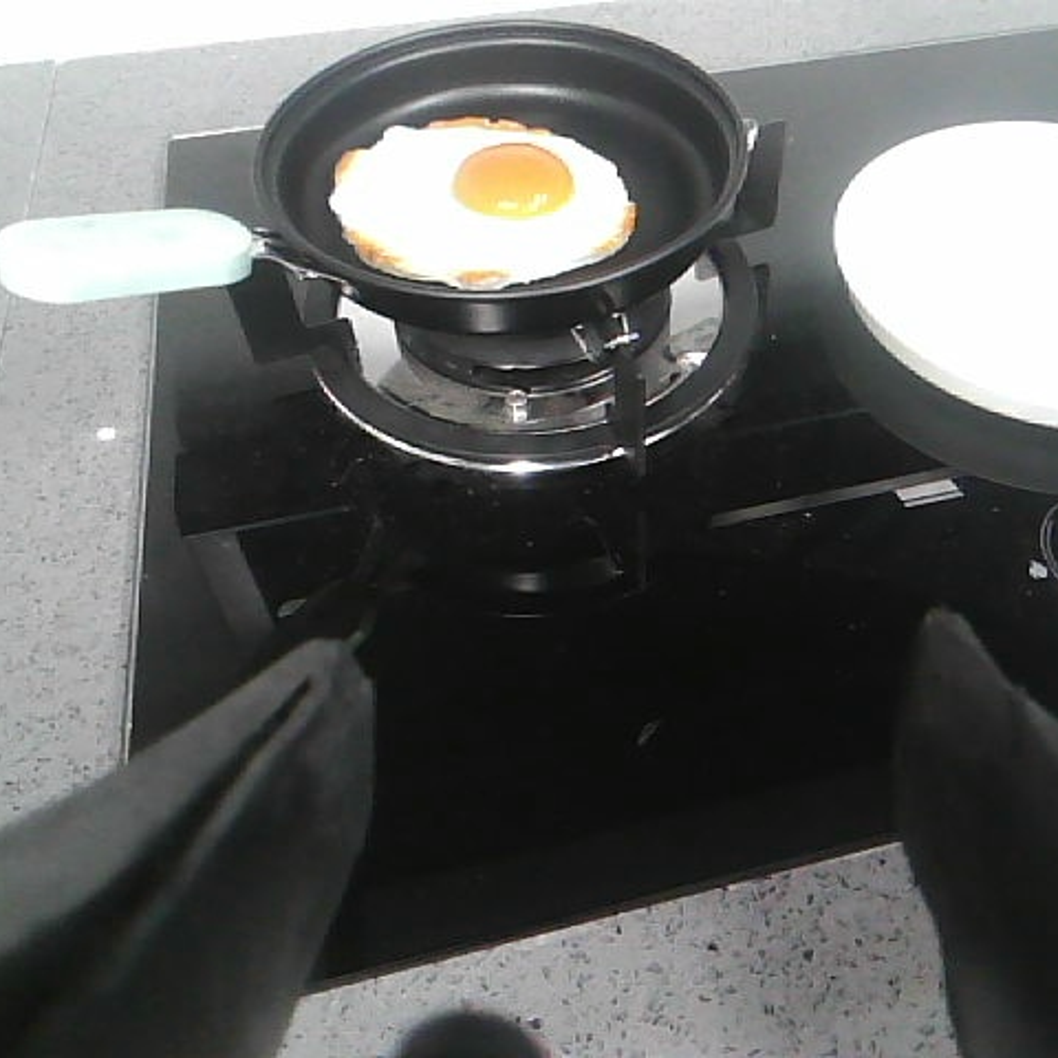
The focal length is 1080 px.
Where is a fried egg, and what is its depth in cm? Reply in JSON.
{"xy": [470, 203], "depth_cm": 36.5}
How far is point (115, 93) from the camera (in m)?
0.561
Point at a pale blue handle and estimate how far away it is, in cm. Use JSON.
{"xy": [153, 252], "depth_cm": 29.1}
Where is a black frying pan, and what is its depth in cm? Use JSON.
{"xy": [607, 89], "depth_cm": 41.7}
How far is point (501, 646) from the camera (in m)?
0.335
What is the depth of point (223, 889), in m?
0.081
